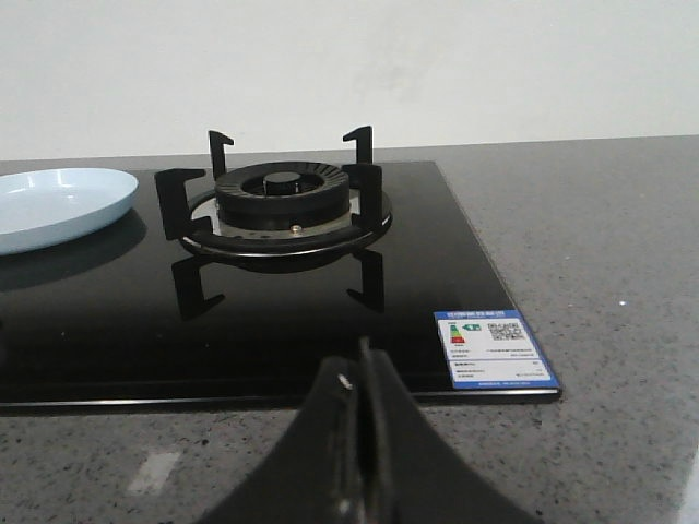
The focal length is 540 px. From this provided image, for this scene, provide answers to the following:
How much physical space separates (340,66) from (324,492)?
2.155 feet

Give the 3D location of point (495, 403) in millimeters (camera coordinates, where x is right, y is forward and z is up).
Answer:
(65, 237, -68)

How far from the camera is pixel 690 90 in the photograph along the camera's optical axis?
0.683 meters

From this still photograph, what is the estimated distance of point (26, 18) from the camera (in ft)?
2.131

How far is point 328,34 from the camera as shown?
0.655 meters

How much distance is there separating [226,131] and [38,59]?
240 mm

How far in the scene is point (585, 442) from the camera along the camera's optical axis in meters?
0.216

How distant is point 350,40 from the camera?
0.658m

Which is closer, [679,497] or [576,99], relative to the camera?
[679,497]

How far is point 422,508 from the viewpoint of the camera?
0.207 ft

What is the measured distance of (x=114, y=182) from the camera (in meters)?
0.511

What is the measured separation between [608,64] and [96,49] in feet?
2.066

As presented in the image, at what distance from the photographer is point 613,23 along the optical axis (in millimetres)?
648

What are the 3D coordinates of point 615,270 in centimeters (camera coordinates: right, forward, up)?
(17.7, 35.7, -1.4)

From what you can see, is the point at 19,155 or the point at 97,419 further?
the point at 19,155

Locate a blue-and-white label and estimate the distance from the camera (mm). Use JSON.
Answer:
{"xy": [494, 347], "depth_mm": 265}

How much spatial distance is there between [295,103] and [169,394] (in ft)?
1.681

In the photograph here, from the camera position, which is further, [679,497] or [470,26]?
[470,26]
